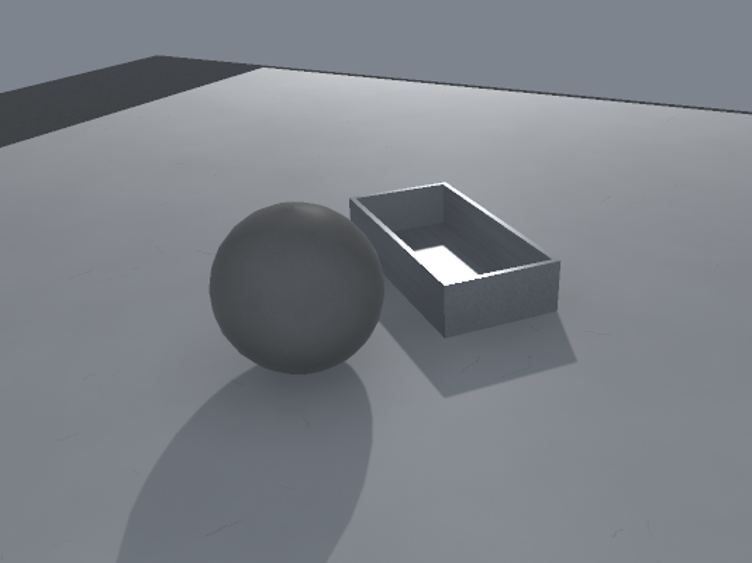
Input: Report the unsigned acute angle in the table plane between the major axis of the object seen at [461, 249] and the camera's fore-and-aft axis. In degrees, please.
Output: 20
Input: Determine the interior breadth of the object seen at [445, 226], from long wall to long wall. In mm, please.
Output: 52
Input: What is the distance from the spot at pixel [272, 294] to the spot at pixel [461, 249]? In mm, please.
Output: 160
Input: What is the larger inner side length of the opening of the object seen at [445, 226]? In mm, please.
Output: 113
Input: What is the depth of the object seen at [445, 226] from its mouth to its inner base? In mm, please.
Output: 23
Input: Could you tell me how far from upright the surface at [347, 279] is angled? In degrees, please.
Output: 26
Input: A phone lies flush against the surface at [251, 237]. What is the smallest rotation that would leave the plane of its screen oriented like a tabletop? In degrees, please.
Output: 35
